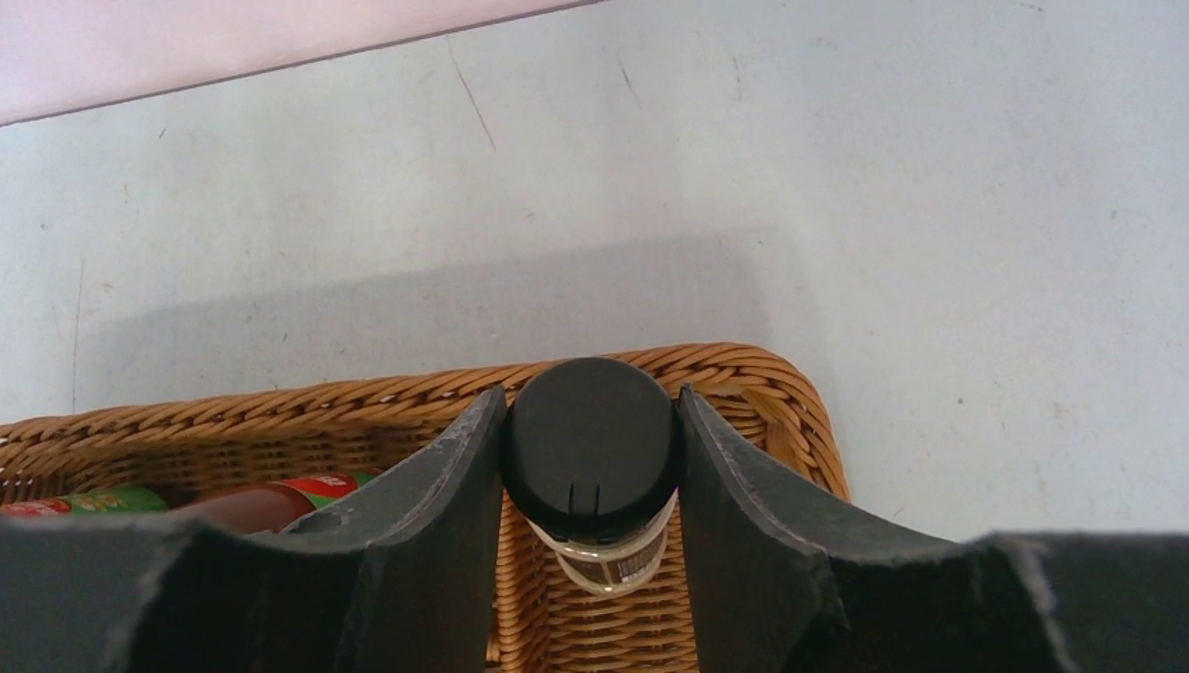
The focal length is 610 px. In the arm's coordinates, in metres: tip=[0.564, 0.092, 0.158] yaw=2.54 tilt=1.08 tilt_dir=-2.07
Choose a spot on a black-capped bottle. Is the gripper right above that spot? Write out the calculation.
Black-capped bottle: at (590, 460)
Where the gripper would land: (593, 405)
Error right in the picture ≈ 0.006 m
Error up in the picture ≈ -0.013 m
Picture right, in the arm's axes = (cos(yaw), sin(yaw)) = (cos(2.54), sin(2.54)) = (-0.824, 0.566)
Picture up, in the arm's axes = (-sin(yaw), cos(yaw)) = (-0.566, -0.824)
Move = error right × picture right + error up × picture up = 0.006 × (-0.824, 0.566) + (-0.013) × (-0.566, -0.824) = (0.002, 0.014) m
Goal = tip + move = (0.564, 0.092) + (0.002, 0.014) = (0.566, 0.106) m
Distance to move = √(0.002² + 0.014²) = 0.014 m
Lined up (within 0.02 m)? 0.014 < 0.02, so yes
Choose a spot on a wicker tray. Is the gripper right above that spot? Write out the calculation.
Wicker tray: at (757, 376)
Where the gripper would land: (593, 405)
Error right in the picture ≈ 0.046 m
Error up in the picture ≈ 0.014 m
Picture right, in the arm's axes = (cos(yaw), sin(yaw)) = (cos(2.54), sin(2.54)) = (-0.824, 0.566)
Picture up, in the arm's axes = (-sin(yaw), cos(yaw)) = (-0.566, -0.824)
Move = error right × picture right + error up × picture up = 0.046 × (-0.824, 0.566) + 0.014 × (-0.566, -0.824) = (-0.046, 0.014) m
Goal = tip + move = (0.564, 0.092) + (-0.046, 0.014) = (0.518, 0.106) m
Distance to move = √((-0.046)² + 0.014²) = 0.048 m
Lined up (within 0.02 m)? 0.048 ≥ 0.02, so no
